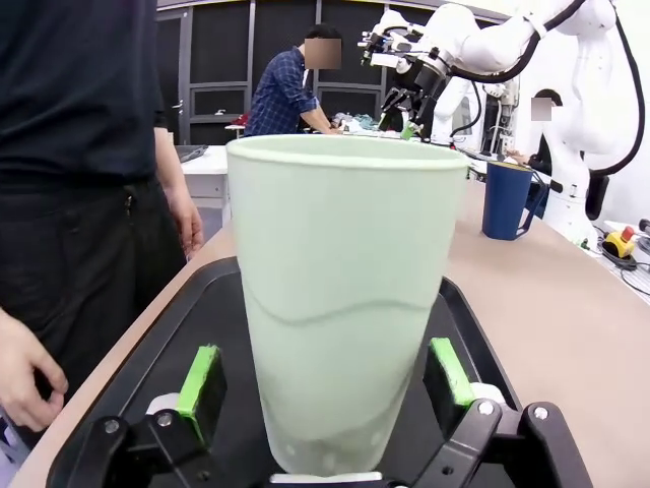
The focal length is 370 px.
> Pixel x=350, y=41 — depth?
4047 mm
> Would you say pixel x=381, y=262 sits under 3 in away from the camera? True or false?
false
